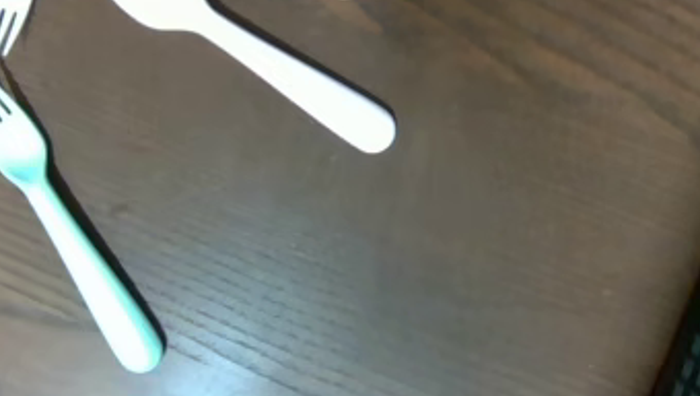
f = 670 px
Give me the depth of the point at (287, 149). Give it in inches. 12.8
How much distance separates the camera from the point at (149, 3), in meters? 0.317
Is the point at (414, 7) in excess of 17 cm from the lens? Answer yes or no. Yes.
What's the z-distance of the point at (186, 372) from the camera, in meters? 0.331
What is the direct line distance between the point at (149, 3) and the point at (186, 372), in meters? 0.179
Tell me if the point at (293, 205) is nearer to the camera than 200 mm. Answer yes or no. No.
